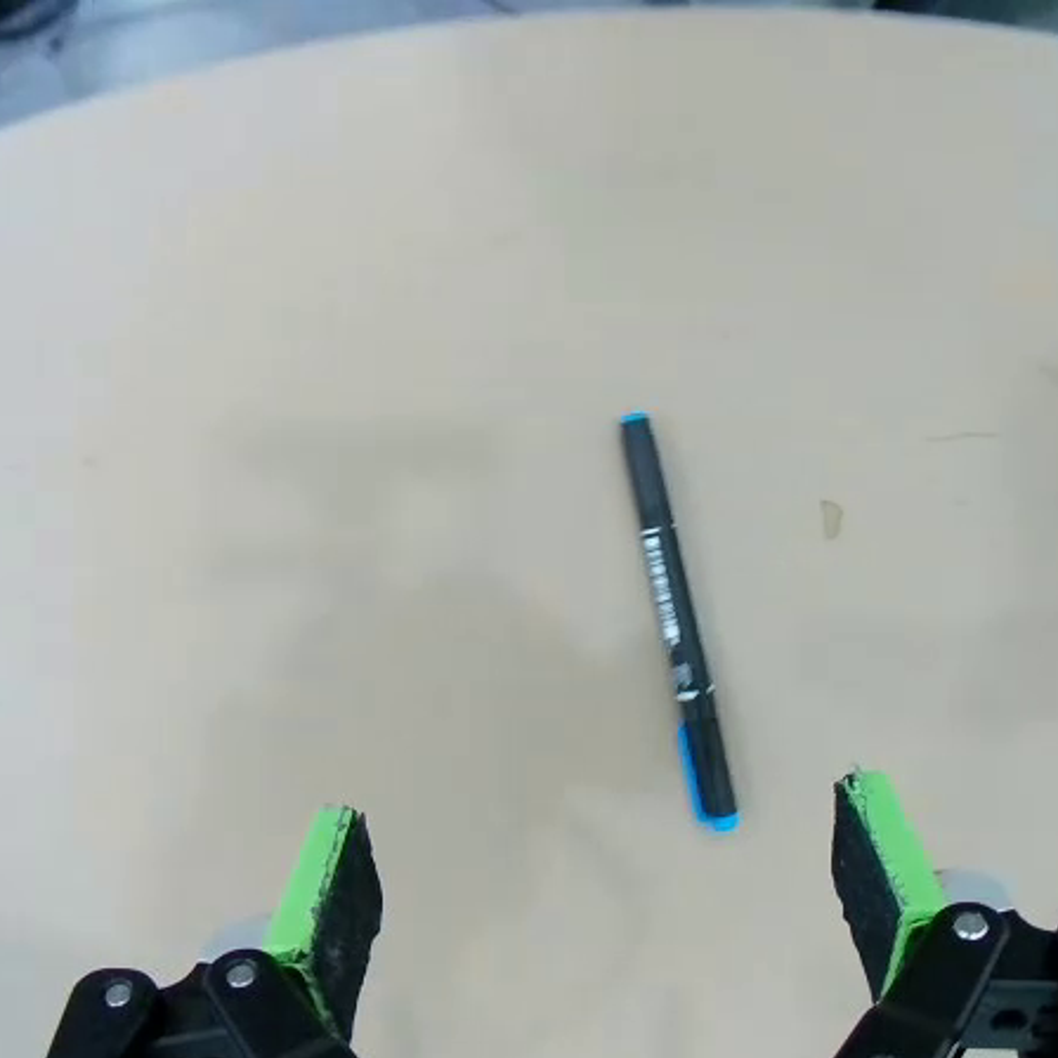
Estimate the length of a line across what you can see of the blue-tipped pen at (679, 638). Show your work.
True span: about 13.2 cm
Opposite edges: (634, 413), (719, 830)
Span in the image = sqrt((719 - 634)^2 + (830 - 413)^2) = 426 px
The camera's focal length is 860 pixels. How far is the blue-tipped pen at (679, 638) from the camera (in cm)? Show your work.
Depth = focal length * true span / span in the image = 860 * 13.2 / 426 = 26.6 cm
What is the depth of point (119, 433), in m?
0.259
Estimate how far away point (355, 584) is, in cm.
26.2
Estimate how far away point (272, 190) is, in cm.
25.7
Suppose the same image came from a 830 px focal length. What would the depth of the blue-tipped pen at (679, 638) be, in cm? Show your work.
Depth = focal length * true span / span in the image = 830 * 13.2 / 426 = 25.7 cm
